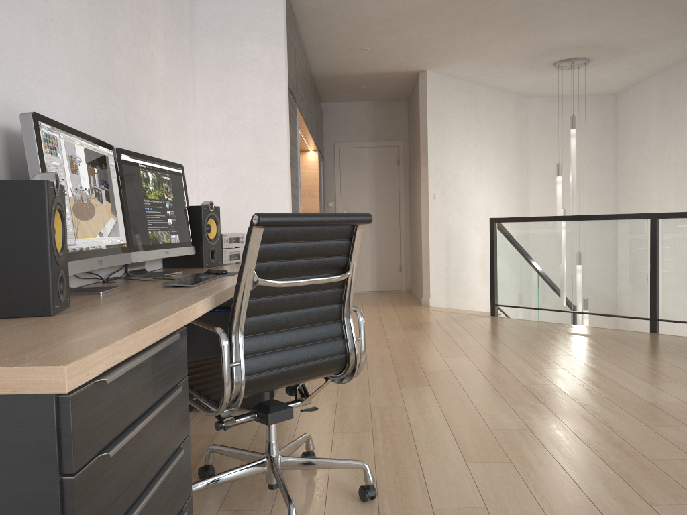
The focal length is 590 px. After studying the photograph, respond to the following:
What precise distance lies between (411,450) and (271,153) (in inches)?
84.9

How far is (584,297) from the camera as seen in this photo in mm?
5391

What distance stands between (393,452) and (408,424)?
36 cm

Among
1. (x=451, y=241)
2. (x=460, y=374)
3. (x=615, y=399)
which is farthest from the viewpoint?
(x=451, y=241)

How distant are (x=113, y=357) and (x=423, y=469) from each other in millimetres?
1576

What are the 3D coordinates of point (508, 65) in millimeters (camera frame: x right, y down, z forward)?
(1843, -2142, 6630)

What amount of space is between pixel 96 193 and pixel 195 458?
116 cm

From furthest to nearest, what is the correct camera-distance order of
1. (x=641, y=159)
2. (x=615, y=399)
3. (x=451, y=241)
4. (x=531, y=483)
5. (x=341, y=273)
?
1. (x=641, y=159)
2. (x=451, y=241)
3. (x=615, y=399)
4. (x=531, y=483)
5. (x=341, y=273)

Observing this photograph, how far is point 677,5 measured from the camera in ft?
16.0

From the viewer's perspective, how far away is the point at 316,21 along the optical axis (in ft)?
16.7

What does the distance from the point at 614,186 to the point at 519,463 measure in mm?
7002

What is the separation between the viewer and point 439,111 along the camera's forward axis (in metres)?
6.92

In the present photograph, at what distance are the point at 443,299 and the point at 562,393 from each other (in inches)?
149

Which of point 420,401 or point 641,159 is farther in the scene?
point 641,159

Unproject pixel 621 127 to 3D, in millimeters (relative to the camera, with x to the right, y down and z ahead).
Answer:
(3803, -1776, 8137)

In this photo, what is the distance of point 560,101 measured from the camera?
830cm

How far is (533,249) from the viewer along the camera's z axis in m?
5.73

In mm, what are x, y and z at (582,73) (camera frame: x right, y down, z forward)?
(2833, -2188, 7067)

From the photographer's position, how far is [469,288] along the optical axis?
7429 mm

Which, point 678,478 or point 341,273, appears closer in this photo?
point 341,273

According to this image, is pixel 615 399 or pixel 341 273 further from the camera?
pixel 615 399

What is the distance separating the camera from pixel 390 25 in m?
5.22

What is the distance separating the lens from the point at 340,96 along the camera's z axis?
7.99 meters
